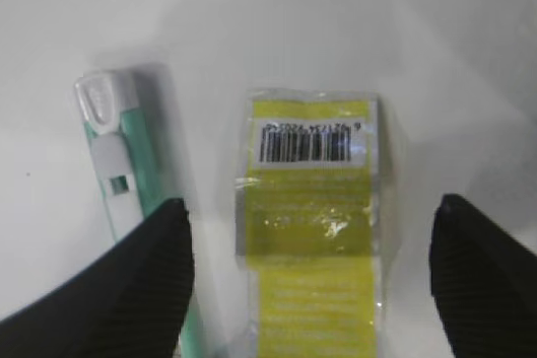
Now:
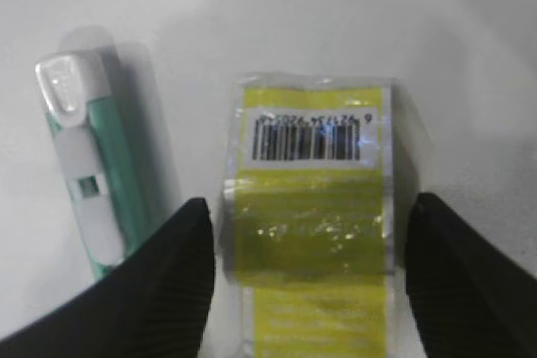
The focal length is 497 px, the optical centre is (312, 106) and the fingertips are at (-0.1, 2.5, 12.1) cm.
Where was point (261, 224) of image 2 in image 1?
[267, 216]
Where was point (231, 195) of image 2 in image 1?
[242, 191]
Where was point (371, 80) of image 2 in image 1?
[359, 94]
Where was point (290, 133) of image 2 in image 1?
[292, 139]
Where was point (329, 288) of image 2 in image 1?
[324, 271]
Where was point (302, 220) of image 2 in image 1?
[302, 212]
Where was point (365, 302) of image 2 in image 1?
[356, 283]
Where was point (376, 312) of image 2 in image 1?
[365, 292]
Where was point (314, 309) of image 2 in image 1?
[311, 291]
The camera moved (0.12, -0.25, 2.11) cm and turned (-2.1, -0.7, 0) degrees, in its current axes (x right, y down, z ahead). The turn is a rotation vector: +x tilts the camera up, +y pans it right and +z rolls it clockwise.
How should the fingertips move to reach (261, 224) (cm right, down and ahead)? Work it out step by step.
In image 1: (267, 216)
Lens distortion: small
With the camera's turn undone = (267, 216) rotated by (2.1, 0.7, 0) degrees = (273, 197)
Shift in y = 197 - 224 = -27 px
Pixels from centre = 197 - 106 = 91 px
Depth = (focal length * move down - pixels from centre * move ahead) / shift = (497 * (-0.25) - 91 * 2.11) / (-27) = (-124.25 - 192.01) / (-27) = -316.26 / (-27) = 11.7 cm
Right of the camera = (x - centre x) * depth / focal length = (261 - 312) * 11.7 / 497 = -1.2 cm
Down from the camera = (y - centre y) * depth / focal length = (224 - 106) * 11.7 / 497 = 2.8 cm
From the fingertips = (right, down, depth) - fingertips = (-1.2, 2.8, 11.7) - (-0.1, 2.5, 12.1) = (-1.1, 0.3, -0.4) cm
Between the fingers? yes
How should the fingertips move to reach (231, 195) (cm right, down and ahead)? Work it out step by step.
In image 1: (242, 191)
Lens distortion: small
With the camera's turn undone = (242, 191) rotated by (2.1, 0.7, 0) degrees = (249, 172)
Shift in y = 172 - 195 = -23 px
Pixels from centre = 172 - 106 = 66 px
Depth = (focal length * move down - pixels from centre * move ahead) / shift = (497 * (-0.25) - 66 * 2.11) / (-23) = (-124.25 - 139.26) / (-23) = -263.51 / (-23) = 11.5 cm
Right of the camera = (x - centre x) * depth / focal length = (231 - 312) * 11.5 / 497 = -1.9 cm
Down from the camera = (y - centre y) * depth / focal length = (195 - 106) * 11.5 / 497 = 2.1 cm
From the fingertips = (right, down, depth) - fingertips = (-1.9, 2.1, 11.5) - (-0.1, 2.5, 12.1) = (-1.8, -0.4, -0.6) cm
Between the fingers? yes
